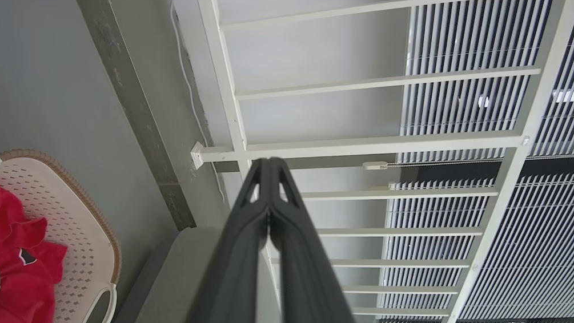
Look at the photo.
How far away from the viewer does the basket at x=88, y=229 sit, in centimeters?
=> 43.0 centimeters
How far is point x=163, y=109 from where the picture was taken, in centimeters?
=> 73.6 centimeters
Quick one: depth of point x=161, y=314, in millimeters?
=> 544 millimeters
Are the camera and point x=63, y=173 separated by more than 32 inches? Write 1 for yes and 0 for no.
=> 0
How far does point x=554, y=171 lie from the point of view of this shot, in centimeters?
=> 99.4 centimeters
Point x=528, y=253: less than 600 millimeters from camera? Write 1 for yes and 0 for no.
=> 0
